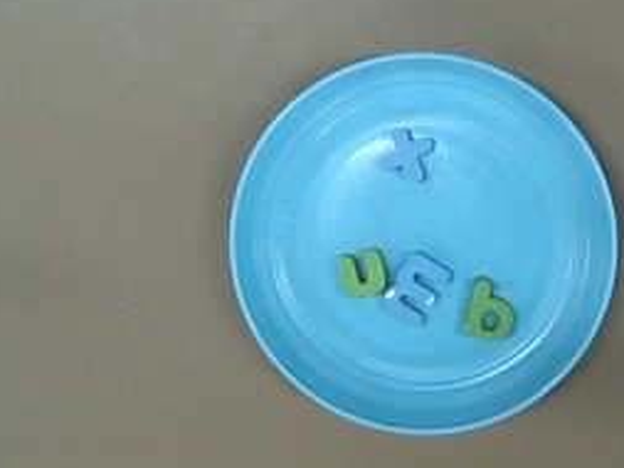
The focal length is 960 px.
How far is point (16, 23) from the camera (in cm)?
51.4
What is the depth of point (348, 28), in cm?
50.3
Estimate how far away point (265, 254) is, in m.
0.512
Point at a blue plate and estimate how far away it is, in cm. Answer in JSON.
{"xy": [422, 237], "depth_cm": 51.2}
